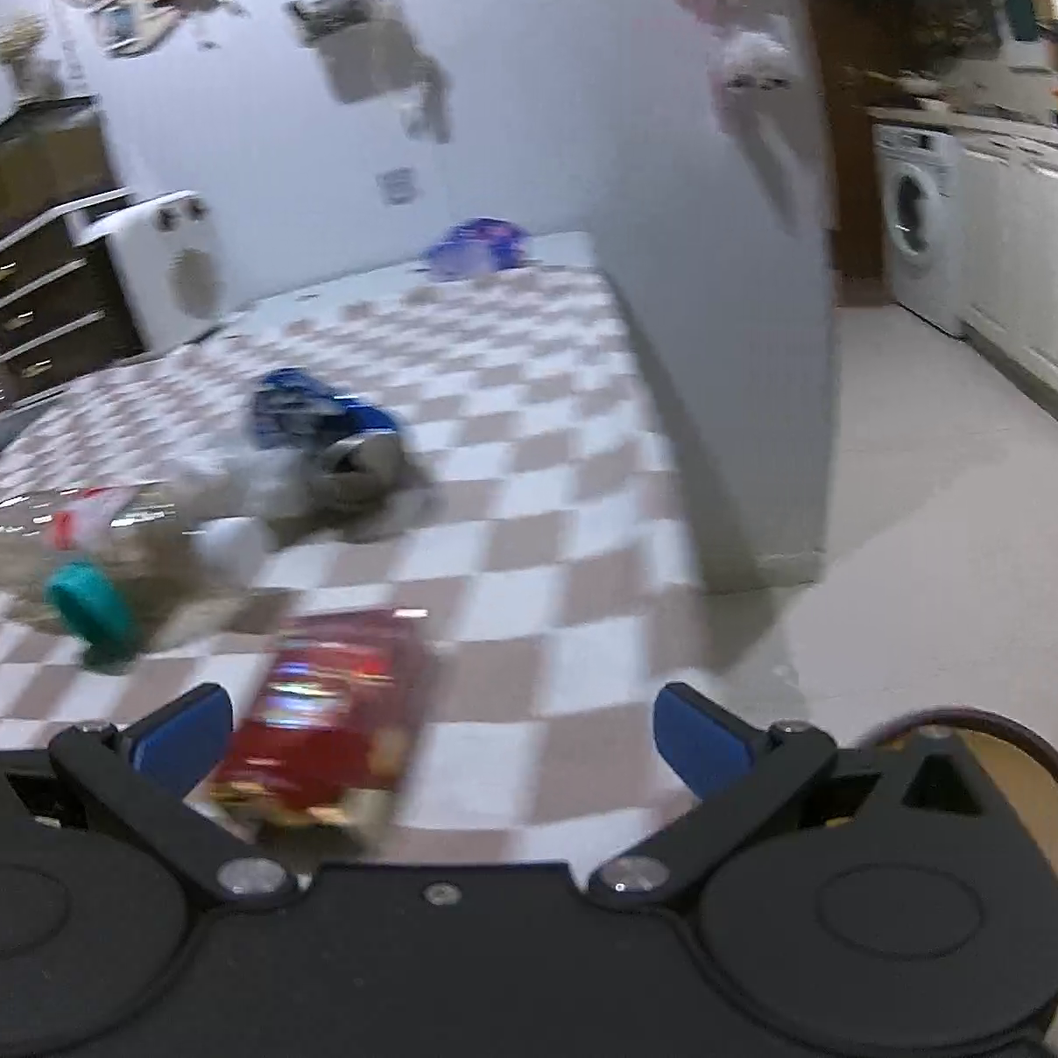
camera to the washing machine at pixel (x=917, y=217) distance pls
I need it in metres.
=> 1.927 m or so.
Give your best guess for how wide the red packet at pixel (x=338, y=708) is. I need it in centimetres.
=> 5.7 cm wide.
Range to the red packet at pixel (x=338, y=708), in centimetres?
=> It's about 19.6 cm away.
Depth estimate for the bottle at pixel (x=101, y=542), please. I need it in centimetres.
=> About 28.4 cm.
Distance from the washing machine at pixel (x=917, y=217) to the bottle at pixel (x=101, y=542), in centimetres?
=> Somewhere around 293.9 cm.
